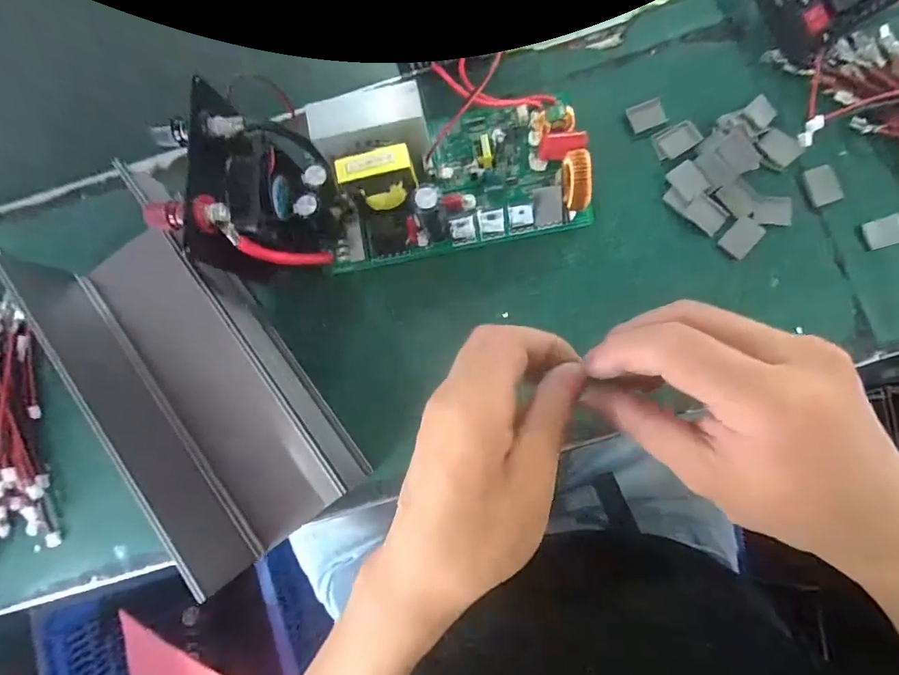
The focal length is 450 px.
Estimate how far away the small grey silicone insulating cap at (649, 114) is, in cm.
31.0
